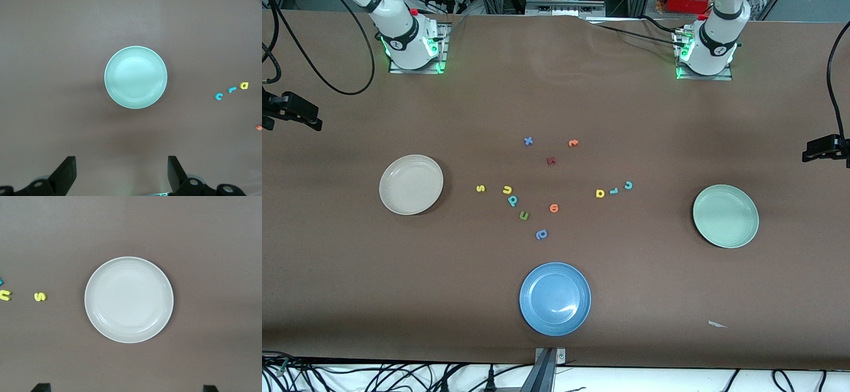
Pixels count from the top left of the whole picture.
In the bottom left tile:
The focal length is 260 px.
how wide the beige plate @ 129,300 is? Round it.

about 20 cm

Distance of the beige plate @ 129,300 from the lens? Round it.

about 59 cm

